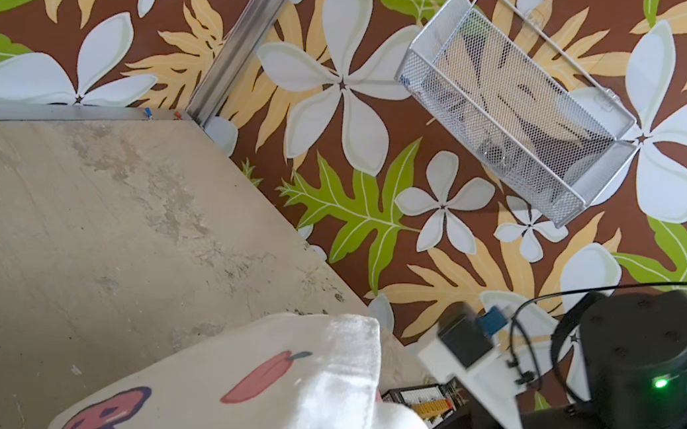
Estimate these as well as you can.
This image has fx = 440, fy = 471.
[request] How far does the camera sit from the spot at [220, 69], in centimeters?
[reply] 74.1 centimeters.
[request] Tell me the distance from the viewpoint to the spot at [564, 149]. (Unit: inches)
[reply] 24.4 inches.
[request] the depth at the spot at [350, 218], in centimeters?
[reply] 74.4 centimeters.
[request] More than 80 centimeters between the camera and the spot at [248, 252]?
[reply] No.
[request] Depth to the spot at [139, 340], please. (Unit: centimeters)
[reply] 35.6 centimeters.
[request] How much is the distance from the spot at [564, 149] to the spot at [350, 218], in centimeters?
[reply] 32.9 centimeters.
